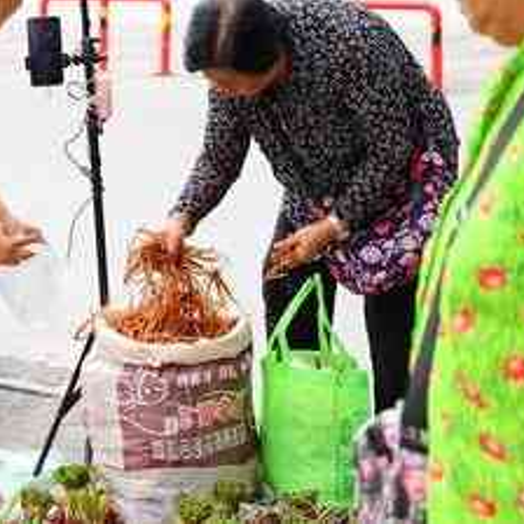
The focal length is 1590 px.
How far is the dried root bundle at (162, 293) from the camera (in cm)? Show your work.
Opposite edges: (104, 310), (235, 310)
Real size ≈ 30.9 cm
Apparent size = 235 - 104 = 131 px
Distance from the camera = focal length * real size / apparent size = 1590 * 30.9 / 131 = 375.0 cm
